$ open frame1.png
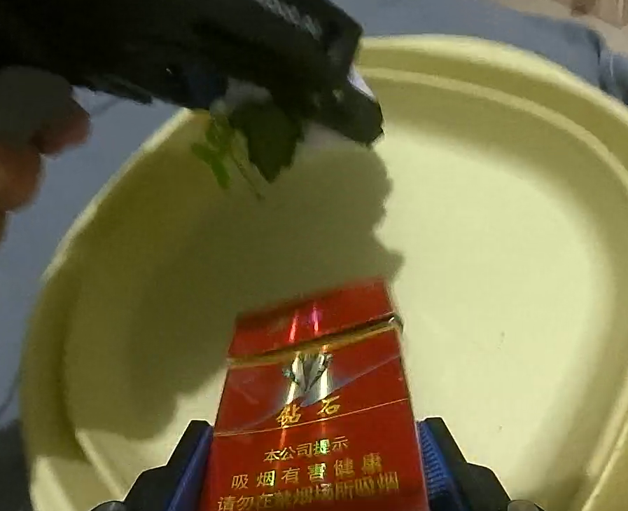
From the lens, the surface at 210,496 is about 3.3 inches away.
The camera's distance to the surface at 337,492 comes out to 3.1 inches.
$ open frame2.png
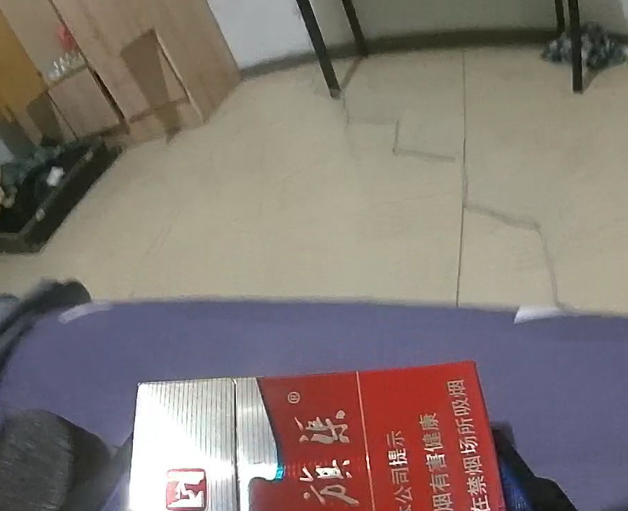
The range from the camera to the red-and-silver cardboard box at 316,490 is 3.2 inches.
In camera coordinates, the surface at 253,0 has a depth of 67.6 inches.
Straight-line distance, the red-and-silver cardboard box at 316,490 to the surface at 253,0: 80.7 inches.
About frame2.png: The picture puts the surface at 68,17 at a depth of 44.4 inches.
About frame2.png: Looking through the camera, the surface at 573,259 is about 31.8 inches away.
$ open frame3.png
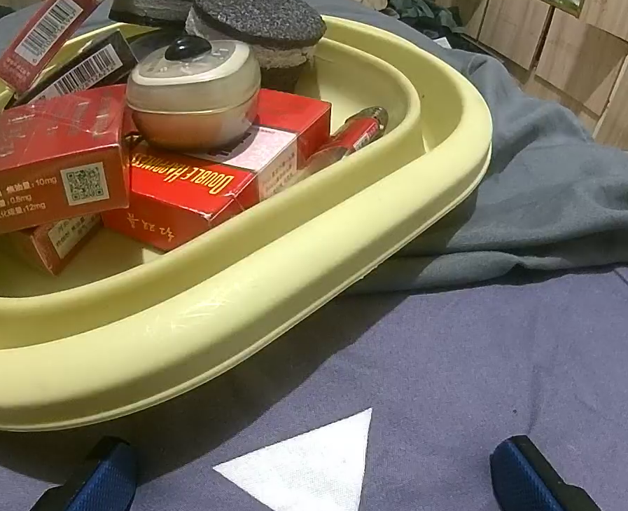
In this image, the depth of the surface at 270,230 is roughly 4.6 inches.
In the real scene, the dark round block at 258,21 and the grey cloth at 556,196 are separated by 6.2 inches, point to point.
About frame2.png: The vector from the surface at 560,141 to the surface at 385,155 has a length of 20.1 inches.
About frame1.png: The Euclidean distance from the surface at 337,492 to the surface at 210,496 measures 1.2 inches.
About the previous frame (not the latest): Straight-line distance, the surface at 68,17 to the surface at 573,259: 63.1 inches.
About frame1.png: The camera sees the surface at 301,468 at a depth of 3.4 inches.
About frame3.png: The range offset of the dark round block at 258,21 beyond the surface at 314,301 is 3.0 inches.
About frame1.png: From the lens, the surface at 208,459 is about 3.7 inches away.
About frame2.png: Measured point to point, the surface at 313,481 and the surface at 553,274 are 34.3 inches apart.
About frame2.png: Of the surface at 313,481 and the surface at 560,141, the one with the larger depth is the surface at 560,141.
